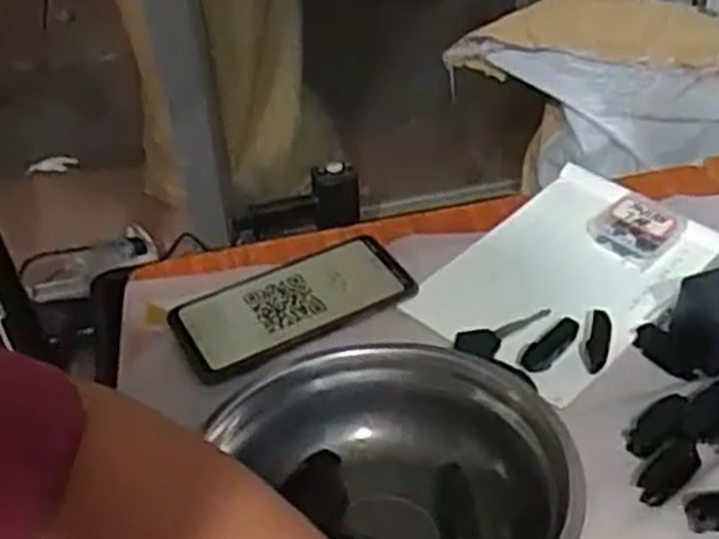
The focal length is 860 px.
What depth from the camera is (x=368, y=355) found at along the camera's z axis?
0.523 m

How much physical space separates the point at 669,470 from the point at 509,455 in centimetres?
10.0

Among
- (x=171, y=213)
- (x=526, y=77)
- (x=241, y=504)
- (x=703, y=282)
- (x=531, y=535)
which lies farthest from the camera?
(x=171, y=213)

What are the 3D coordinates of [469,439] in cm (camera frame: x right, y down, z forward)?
(6.5, 10.0, 50.2)

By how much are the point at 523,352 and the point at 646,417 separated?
0.298ft

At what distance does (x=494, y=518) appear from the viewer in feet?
1.595

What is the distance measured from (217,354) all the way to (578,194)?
0.323 m

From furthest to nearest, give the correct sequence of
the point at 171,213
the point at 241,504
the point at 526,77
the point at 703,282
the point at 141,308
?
1. the point at 171,213
2. the point at 526,77
3. the point at 141,308
4. the point at 703,282
5. the point at 241,504

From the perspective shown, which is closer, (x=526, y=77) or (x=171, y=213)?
(x=526, y=77)

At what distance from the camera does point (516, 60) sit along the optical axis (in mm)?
1311

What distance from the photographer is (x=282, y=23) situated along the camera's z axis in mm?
1503

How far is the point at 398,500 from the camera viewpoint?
0.498 meters

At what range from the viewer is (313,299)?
0.611 m

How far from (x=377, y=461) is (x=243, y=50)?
1.152 meters

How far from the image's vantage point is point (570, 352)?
0.568m

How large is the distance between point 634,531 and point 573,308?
16.9 cm

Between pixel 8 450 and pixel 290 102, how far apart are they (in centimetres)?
137.0

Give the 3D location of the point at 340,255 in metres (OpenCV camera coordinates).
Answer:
(-0.014, -0.011, 0.649)

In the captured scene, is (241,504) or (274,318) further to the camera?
(274,318)

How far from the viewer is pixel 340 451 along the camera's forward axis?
516mm

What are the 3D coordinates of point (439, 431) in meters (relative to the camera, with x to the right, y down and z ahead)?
(0.048, 0.097, 0.511)

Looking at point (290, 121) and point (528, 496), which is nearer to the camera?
point (528, 496)

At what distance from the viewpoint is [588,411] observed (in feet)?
1.780
